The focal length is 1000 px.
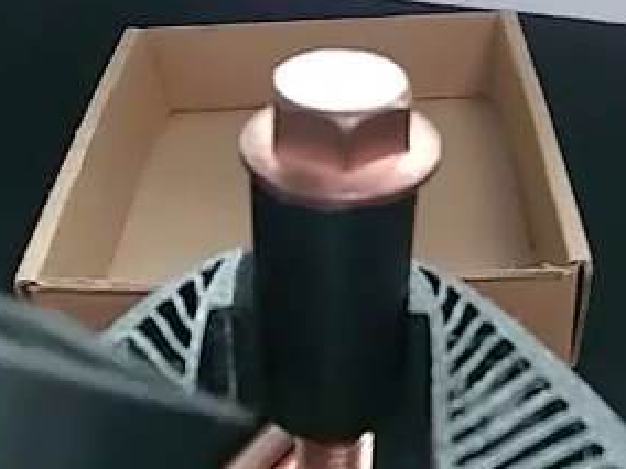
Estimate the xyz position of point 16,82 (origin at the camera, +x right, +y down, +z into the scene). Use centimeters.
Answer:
(-13.1, -6.7, 44.2)

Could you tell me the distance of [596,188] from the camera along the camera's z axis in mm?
356

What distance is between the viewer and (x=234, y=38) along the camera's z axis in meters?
0.385

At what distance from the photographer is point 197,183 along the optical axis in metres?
0.367

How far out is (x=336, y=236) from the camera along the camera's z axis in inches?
4.36

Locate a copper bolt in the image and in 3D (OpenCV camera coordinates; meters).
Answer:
[340, 124], at (0.003, -0.011, 0.104)

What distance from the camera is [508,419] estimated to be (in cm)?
10.2

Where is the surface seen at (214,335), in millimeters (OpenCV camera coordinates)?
(-11, 12, 120)

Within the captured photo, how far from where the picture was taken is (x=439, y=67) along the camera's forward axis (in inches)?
15.17

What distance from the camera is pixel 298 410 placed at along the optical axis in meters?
0.128

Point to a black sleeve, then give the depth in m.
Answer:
(327,291), 0.116 m

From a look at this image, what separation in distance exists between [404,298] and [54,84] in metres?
0.347

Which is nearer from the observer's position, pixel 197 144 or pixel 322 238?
pixel 322 238

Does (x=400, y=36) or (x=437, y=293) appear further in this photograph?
(x=400, y=36)

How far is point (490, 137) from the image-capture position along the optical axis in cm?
37.5

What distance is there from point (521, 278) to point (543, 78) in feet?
0.604

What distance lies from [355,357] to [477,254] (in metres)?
0.210

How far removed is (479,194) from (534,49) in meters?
0.121
